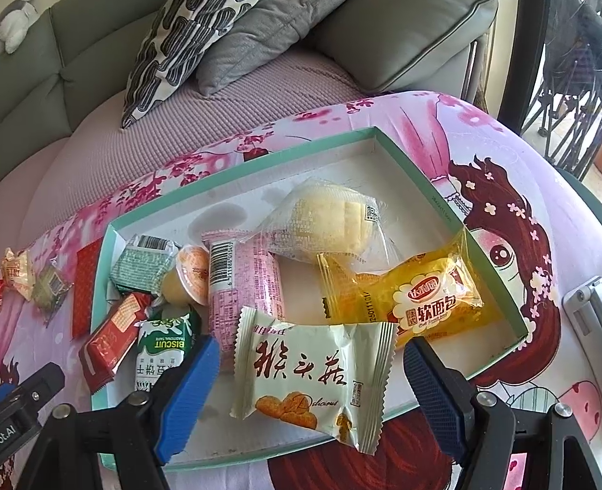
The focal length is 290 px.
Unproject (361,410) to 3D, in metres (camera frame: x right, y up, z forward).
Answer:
(0.029, -0.078, 0.122)

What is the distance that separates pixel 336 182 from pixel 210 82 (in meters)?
0.309

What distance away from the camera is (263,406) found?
12.8 centimetres

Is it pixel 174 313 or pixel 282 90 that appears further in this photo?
pixel 282 90

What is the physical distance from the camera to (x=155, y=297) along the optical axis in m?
0.202

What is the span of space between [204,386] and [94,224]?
1.046ft

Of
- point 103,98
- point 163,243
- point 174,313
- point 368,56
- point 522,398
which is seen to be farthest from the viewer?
point 103,98

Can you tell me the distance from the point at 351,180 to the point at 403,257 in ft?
0.311

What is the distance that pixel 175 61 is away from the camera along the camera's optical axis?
14.44 inches

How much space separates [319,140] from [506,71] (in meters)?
0.788

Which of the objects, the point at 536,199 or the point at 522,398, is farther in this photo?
the point at 536,199

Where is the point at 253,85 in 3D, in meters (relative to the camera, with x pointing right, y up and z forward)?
(-0.078, 0.256, 0.416)

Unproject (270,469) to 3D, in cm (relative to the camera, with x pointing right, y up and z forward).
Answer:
(-2.0, -13.7, 14.0)

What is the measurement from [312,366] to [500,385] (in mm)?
128

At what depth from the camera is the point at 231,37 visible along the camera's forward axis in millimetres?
382

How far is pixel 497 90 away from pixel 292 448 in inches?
38.17

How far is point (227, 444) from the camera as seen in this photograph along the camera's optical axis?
6.01 inches

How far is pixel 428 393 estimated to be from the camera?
0.269 ft

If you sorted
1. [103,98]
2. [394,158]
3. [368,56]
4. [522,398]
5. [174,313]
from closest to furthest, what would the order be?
[522,398] < [174,313] < [394,158] < [368,56] < [103,98]

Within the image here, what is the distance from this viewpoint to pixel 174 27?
326mm

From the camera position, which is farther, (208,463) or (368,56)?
(368,56)

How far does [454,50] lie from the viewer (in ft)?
1.120

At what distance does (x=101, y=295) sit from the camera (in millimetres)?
214
